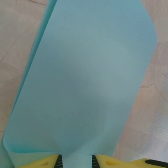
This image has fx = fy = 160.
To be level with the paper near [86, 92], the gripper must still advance 0.8 inches.
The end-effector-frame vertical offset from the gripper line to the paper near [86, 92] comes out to 1.4 inches up.
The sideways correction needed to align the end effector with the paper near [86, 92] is 0.2 inches to the right.
